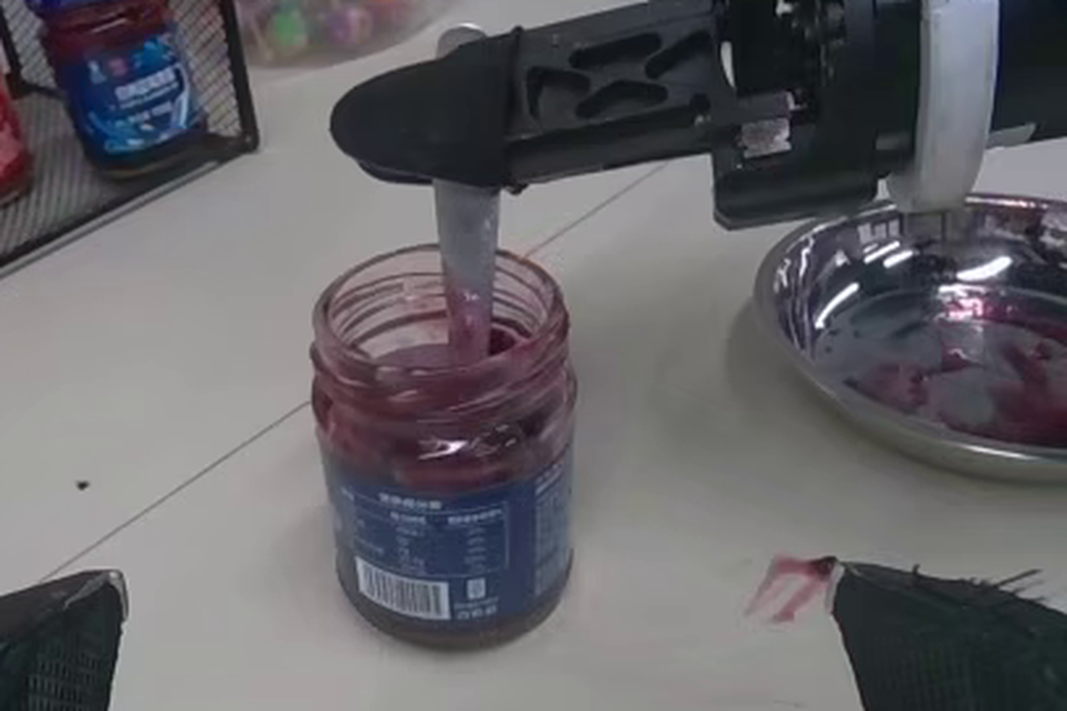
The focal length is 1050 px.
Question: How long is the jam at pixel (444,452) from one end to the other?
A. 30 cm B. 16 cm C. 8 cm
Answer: C. 8 cm

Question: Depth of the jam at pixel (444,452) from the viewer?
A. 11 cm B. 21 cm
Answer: B. 21 cm

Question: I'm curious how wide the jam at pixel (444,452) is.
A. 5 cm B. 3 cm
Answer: A. 5 cm

